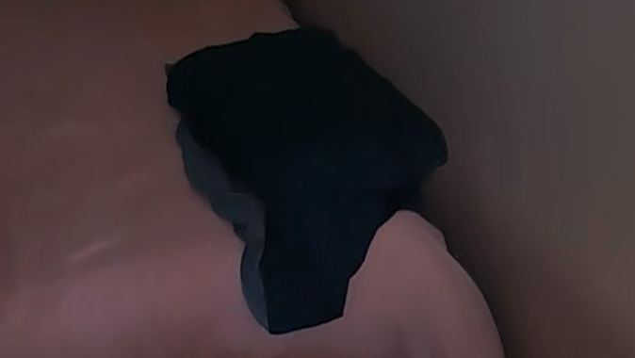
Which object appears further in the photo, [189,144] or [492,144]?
[189,144]

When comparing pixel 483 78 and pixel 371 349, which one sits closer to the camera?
pixel 483 78

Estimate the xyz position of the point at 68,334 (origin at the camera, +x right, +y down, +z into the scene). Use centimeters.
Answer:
(-32.2, 20.1, 80.6)

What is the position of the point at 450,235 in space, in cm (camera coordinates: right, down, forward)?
(20.2, 8.5, 94.6)

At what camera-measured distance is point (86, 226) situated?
102.0 cm

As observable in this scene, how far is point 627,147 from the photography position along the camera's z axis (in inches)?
28.67

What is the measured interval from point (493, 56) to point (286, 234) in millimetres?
351

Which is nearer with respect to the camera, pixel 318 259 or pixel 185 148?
pixel 318 259

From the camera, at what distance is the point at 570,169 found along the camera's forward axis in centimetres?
79.0

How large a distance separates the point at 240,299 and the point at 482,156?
381 mm

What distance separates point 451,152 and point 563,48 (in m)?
0.28

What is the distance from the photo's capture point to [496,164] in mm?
835

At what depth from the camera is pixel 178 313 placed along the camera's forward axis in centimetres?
84.4

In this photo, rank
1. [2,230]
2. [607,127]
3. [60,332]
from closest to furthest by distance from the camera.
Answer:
1. [607,127]
2. [60,332]
3. [2,230]

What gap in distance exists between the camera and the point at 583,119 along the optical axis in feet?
2.35

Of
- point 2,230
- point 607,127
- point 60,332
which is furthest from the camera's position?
point 2,230

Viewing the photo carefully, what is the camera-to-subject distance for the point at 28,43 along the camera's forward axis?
1848 mm

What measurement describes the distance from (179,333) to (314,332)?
180 millimetres

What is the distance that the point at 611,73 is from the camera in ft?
2.10

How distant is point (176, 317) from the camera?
84.2cm

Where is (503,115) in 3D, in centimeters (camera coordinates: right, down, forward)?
(22.9, -7.8, 77.0)

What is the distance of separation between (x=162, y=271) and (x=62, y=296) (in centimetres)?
13.2

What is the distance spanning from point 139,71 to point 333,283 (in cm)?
120.8
